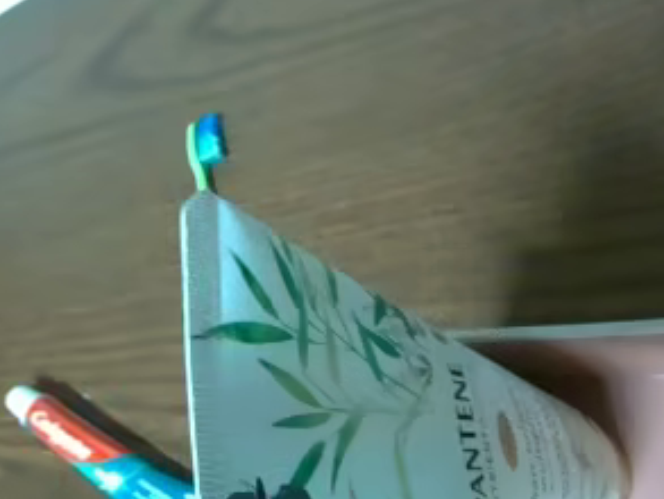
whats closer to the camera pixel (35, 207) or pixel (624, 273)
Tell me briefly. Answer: I'd say pixel (624, 273).
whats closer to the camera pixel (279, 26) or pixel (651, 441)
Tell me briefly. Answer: I'd say pixel (651, 441).
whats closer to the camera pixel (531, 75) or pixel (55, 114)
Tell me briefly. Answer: I'd say pixel (531, 75).
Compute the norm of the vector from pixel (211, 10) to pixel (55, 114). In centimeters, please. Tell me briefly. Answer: approx 13.5 centimeters
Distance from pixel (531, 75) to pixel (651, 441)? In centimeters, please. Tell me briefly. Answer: It comes to 15.6 centimeters.
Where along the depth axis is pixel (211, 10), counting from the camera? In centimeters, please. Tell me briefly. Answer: Close to 43.5 centimeters.
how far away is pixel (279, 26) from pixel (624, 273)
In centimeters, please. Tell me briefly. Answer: About 22.5 centimeters.
